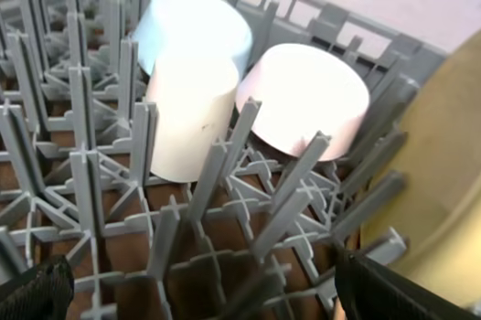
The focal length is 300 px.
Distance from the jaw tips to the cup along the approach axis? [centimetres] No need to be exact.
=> 12 centimetres
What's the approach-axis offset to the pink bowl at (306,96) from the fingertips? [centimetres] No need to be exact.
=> 16 centimetres
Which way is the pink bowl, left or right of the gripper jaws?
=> right
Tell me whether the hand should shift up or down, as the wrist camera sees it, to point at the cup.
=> up
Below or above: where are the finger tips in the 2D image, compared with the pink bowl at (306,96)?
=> below
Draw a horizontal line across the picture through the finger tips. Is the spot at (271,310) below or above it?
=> below
